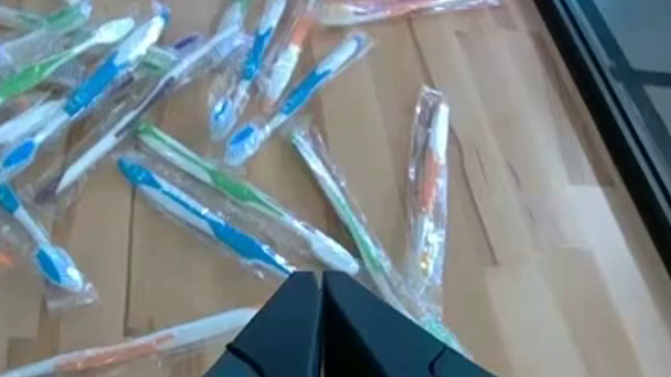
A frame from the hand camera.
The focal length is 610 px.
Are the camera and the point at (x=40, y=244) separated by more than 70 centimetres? Nope.
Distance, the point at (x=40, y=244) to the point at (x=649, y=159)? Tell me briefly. Around 42.9 centimetres, point to point.
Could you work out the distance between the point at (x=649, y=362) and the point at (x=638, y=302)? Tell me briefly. They're about 4.2 centimetres apart.
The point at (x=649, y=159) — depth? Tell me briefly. The point at (x=649, y=159) sits about 48.2 centimetres away.
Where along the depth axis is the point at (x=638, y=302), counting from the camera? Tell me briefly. The depth is 41.6 centimetres.
